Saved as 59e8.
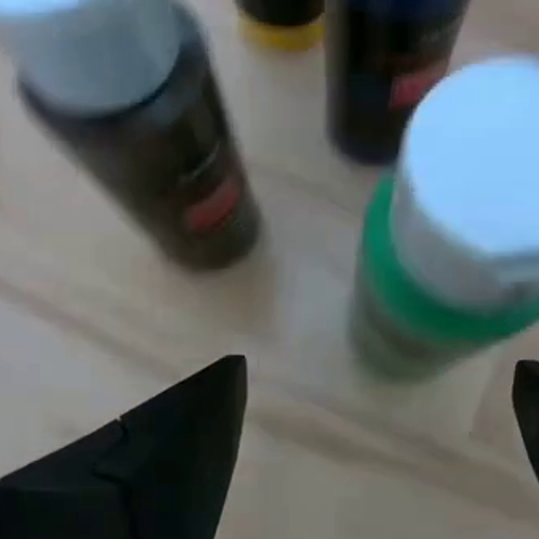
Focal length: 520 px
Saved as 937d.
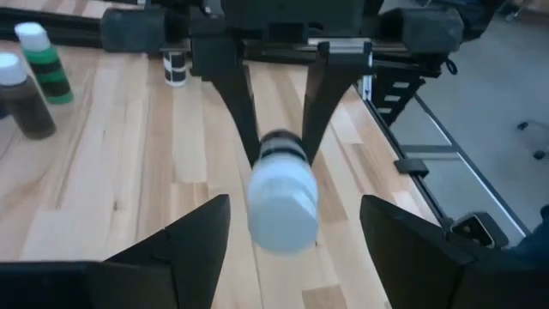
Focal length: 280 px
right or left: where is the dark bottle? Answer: left
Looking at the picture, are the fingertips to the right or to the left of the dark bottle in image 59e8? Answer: right
